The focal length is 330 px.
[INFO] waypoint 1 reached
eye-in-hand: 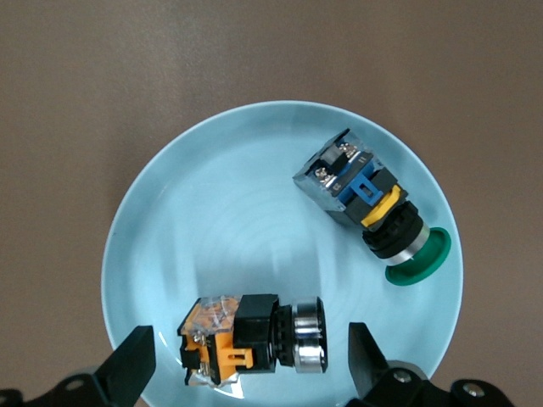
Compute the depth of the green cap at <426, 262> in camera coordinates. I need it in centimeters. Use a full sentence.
The range from the camera to the green cap at <426, 262> is 15.8cm.
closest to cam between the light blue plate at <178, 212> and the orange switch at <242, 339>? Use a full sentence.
Checking the light blue plate at <178, 212> against the orange switch at <242, 339>, the one with less depth is the orange switch.
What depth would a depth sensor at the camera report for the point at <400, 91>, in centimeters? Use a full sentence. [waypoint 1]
The picture puts the point at <400, 91> at a depth of 18.4cm.
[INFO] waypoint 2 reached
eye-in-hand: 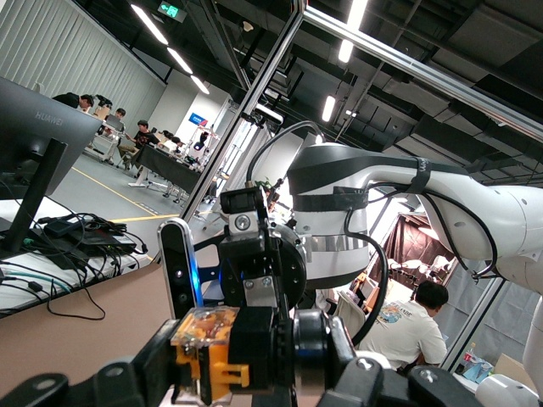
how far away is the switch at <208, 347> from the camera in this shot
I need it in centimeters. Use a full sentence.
The switch at <208, 347> sits 13.1cm from the camera.
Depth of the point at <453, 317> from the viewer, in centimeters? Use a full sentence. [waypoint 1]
The z-distance from the camera to the point at <453, 317> is 17.5cm.
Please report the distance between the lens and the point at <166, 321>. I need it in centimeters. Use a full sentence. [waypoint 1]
Along the camera's viewing axis, the point at <166, 321> is 17.8cm out.
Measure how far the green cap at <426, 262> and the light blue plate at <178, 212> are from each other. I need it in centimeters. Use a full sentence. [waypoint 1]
In the real scene, the green cap at <426, 262> and the light blue plate at <178, 212> are separated by 12.8cm, point to point.
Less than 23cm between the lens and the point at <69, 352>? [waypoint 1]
yes
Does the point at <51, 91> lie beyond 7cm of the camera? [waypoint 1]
yes
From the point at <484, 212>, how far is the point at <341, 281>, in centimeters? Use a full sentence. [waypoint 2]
The distance from the point at <484, 212> to the point at <341, 281> is 20.7cm.
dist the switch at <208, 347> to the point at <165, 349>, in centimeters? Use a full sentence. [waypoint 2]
The switch at <208, 347> and the point at <165, 349> sit about 1.8cm from each other.
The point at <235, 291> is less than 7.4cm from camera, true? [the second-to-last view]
no
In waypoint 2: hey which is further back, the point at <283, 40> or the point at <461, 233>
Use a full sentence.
When the point at <283, 40> and the point at <461, 233> are compared by camera distance, the farther is the point at <283, 40>.
